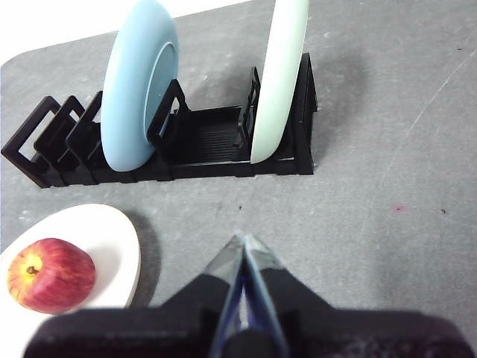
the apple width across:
8cm.
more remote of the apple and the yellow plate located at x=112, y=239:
The yellow plate.
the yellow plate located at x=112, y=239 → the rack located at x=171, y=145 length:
14cm.
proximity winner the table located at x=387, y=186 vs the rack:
The table.
